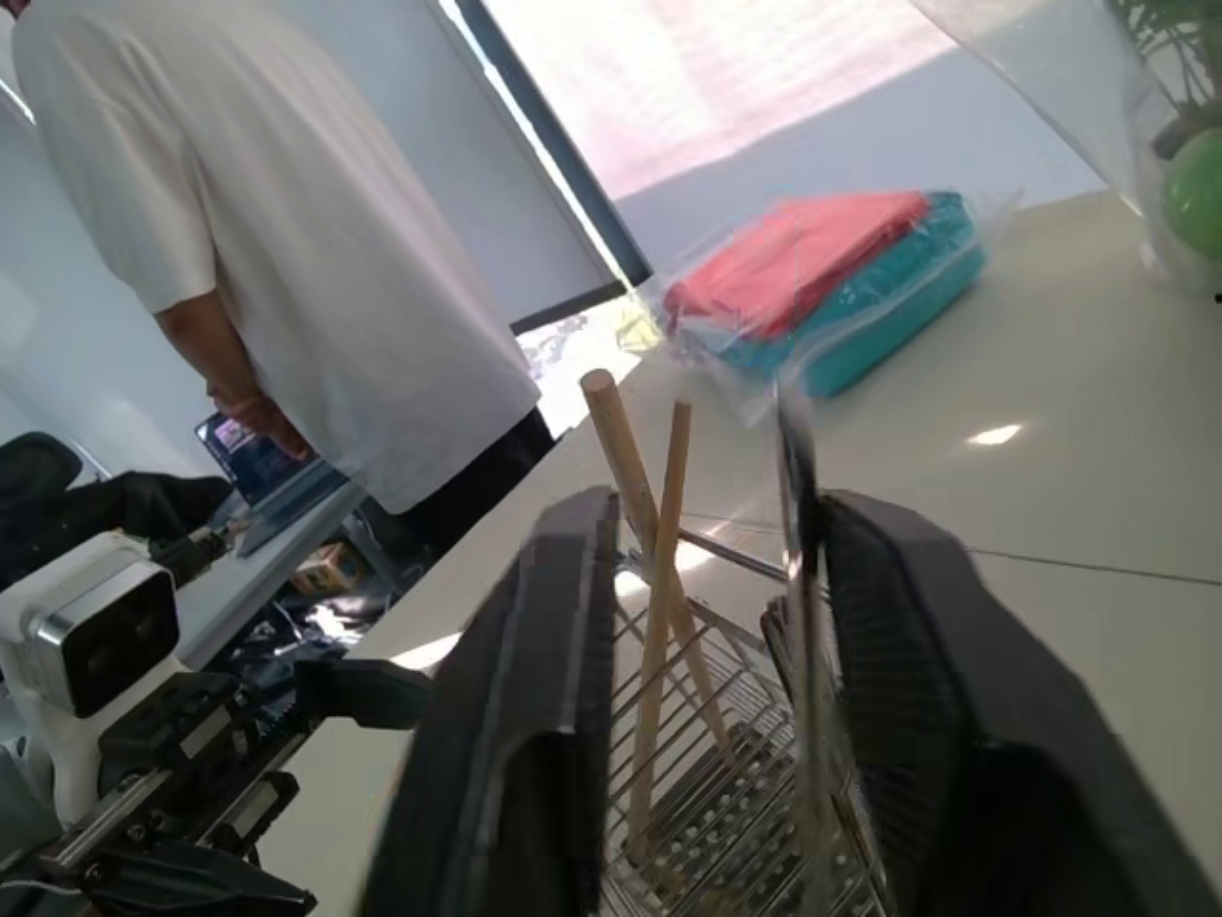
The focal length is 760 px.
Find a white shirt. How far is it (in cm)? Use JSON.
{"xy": [247, 247], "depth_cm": 92.4}
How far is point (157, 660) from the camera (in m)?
0.26
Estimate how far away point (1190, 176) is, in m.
0.36
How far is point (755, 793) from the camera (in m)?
0.32
